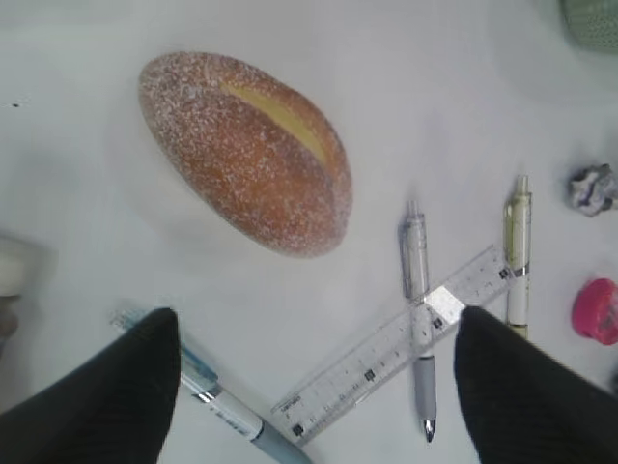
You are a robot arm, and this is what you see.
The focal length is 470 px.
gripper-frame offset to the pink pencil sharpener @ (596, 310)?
Right by 18.7 centimeters / down by 10.0 centimeters / forward by 17.4 centimeters.
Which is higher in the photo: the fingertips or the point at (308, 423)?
The fingertips.
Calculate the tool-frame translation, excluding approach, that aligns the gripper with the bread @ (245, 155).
Left by 2.7 centimeters / up by 3.0 centimeters.
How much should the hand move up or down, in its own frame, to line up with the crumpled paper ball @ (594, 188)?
Down by 2.4 centimeters.
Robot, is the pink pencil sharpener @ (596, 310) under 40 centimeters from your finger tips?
Yes.
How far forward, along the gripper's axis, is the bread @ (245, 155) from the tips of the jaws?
~7.5 centimeters.
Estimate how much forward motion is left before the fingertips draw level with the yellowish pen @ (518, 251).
~16.8 centimeters.
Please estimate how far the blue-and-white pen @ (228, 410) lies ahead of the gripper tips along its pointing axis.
~8.8 centimeters.
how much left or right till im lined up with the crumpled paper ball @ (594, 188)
Right by 18.3 centimeters.
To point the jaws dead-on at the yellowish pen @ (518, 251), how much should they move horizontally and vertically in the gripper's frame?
Right by 12.6 centimeters / down by 5.4 centimeters.
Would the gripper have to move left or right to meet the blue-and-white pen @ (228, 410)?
Left.
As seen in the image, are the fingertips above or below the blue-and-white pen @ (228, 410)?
Above.
